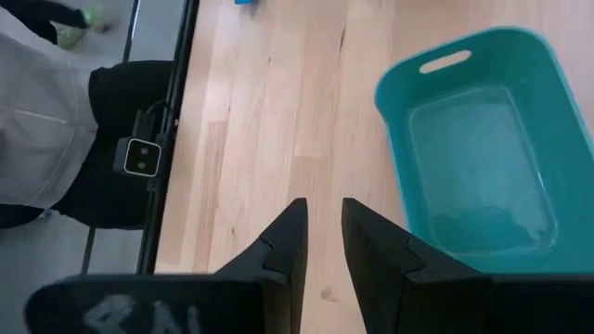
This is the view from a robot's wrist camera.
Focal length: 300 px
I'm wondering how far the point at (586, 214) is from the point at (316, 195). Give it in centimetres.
It's about 18.9 centimetres.

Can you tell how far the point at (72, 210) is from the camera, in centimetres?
About 65.3 centimetres.

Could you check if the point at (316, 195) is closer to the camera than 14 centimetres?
no

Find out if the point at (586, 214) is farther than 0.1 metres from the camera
yes

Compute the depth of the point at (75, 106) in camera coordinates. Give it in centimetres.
About 63.3 centimetres from the camera.

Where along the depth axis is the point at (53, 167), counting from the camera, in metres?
The camera is 0.596 metres from the point at (53, 167).

